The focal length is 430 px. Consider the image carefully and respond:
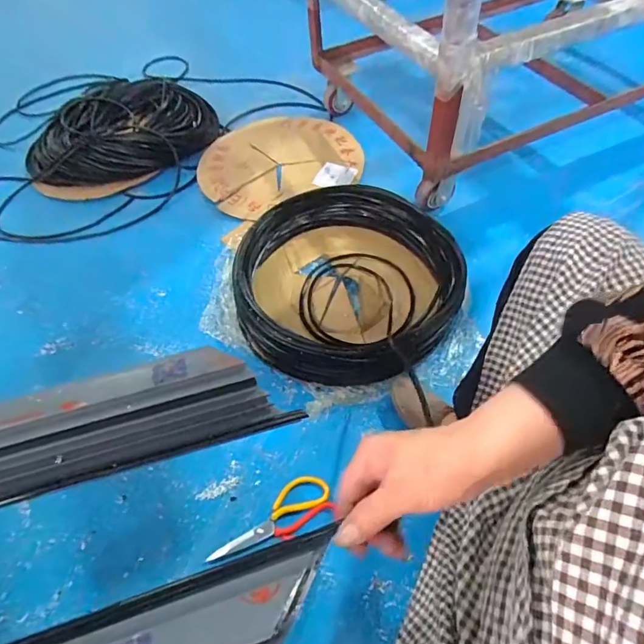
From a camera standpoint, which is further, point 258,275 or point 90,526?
point 258,275

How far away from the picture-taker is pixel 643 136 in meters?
1.23

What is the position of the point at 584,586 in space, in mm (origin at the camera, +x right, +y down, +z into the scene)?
(122, 123, 202)

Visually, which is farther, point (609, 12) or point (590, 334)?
point (609, 12)

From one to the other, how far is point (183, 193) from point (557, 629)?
1.23 metres

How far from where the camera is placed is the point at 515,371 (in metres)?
0.46

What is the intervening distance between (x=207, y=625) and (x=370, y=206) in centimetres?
93.4

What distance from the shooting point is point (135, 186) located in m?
1.25

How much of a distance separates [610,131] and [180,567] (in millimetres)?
1482

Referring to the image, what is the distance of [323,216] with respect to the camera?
41.87 inches

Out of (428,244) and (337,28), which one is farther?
(337,28)

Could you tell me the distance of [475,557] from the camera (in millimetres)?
373

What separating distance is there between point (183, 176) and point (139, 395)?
107.8 centimetres

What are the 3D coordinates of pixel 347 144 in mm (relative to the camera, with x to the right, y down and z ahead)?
(75, -520, 1272)

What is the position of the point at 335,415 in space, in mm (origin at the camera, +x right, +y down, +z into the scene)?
(25, 175, 818)

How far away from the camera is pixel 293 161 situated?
1246 mm

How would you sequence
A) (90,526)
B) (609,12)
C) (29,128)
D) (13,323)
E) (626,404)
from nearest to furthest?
(626,404), (90,526), (609,12), (13,323), (29,128)

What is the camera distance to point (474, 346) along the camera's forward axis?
0.89 metres

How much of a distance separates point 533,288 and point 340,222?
2.138 ft

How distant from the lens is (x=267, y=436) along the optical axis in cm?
81.2

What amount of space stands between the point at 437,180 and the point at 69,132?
1.08m

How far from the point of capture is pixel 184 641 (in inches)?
8.69

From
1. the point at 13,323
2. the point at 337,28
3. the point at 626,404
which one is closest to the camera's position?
the point at 626,404
